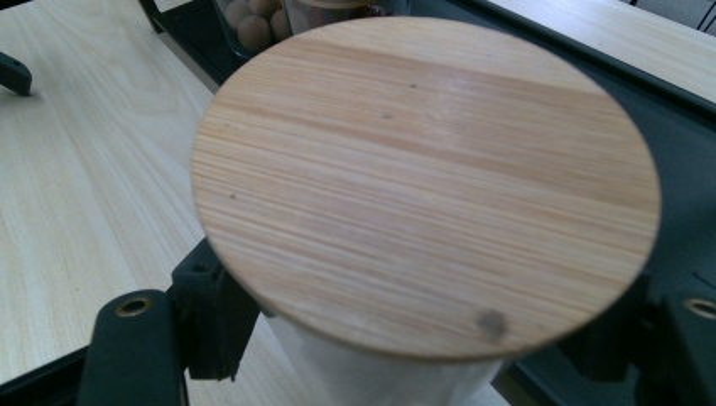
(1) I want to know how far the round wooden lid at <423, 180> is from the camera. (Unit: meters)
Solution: The camera is 0.061 m from the round wooden lid at <423, 180>.
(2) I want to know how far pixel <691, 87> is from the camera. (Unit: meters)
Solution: The camera is 0.226 m from pixel <691, 87>.
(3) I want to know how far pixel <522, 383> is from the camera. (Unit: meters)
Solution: The camera is 0.132 m from pixel <522, 383>.
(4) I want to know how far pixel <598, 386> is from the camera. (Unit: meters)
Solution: The camera is 0.128 m from pixel <598, 386>.
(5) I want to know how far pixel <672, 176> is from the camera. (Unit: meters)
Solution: The camera is 0.177 m from pixel <672, 176>.
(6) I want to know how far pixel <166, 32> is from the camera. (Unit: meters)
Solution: The camera is 0.267 m from pixel <166, 32>.
